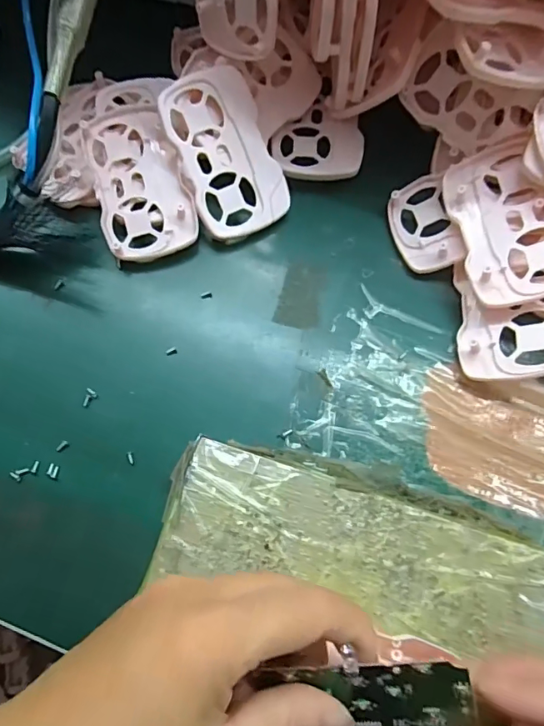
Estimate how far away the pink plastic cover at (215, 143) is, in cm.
27.5
